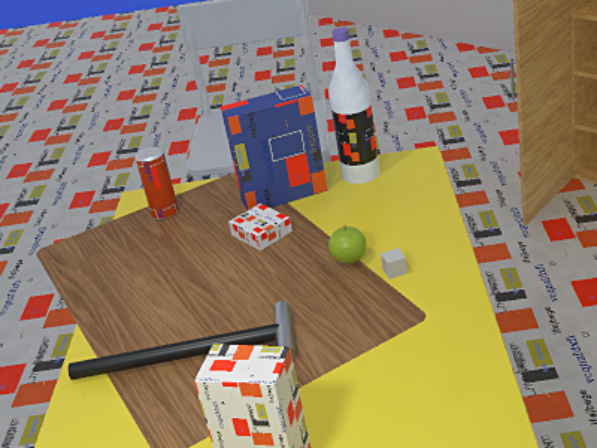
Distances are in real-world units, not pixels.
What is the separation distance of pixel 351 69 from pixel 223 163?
3.787ft

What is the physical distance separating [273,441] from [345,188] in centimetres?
71.3

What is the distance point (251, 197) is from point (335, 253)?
26.4 centimetres

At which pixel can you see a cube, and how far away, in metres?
(393,263), 1.383 metres

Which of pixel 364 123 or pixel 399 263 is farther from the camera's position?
pixel 364 123

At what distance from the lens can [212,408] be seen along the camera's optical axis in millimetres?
1033

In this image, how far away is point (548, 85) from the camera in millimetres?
2796

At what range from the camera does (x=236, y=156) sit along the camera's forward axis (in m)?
1.574

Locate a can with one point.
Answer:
[157,182]

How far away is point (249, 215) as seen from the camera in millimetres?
1575

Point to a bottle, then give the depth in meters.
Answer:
[352, 115], 1.595 meters

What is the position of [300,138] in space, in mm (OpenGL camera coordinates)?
(4, 159, -1596)

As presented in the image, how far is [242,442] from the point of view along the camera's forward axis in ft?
3.454

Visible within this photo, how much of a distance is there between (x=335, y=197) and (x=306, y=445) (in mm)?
631

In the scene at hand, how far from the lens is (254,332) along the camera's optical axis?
130.3cm

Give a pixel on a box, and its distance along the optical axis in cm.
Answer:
[254, 414], 102.1 cm

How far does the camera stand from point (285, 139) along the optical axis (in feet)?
5.211

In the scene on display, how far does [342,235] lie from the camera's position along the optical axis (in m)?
1.424

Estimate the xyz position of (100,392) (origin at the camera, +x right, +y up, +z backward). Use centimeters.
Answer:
(-28.1, -23.9, -129.0)
